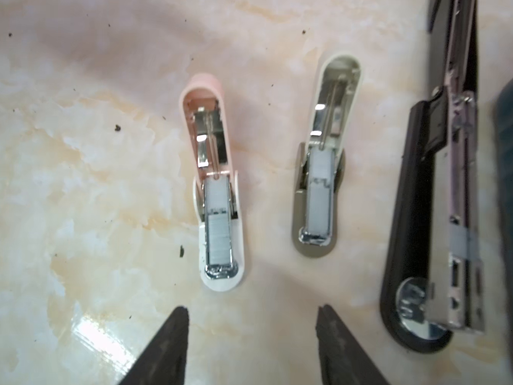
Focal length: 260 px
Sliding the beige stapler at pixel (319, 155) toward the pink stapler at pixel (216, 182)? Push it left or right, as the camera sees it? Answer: left
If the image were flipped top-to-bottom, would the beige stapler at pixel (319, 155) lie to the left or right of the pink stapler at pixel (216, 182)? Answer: right
